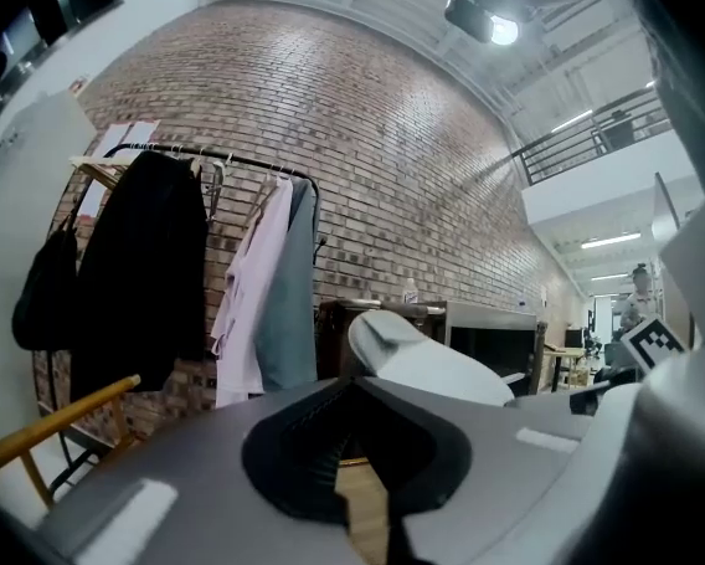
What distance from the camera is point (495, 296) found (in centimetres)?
147.4

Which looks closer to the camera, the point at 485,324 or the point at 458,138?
the point at 485,324

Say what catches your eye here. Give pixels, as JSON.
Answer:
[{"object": "slipper", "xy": [433, 361]}]

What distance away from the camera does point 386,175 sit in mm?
1109

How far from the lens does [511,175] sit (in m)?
2.220

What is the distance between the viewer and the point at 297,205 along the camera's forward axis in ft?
1.391

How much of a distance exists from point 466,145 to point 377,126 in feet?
4.253

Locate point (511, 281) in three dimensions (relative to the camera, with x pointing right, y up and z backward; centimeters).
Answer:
(172.0, 2.4, -166.9)

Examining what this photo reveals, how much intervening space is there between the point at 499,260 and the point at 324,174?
5.816ft

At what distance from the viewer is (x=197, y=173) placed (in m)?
0.500

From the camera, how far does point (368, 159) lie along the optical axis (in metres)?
1.068

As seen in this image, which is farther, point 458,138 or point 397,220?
point 458,138

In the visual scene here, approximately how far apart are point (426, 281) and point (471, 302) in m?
0.508

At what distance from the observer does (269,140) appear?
83.5cm

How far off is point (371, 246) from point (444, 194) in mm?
879

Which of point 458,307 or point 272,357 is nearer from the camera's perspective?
point 272,357

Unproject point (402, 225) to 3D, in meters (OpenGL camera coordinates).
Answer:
(0.307, 0.352, -1.105)

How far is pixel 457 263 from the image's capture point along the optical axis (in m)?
1.278
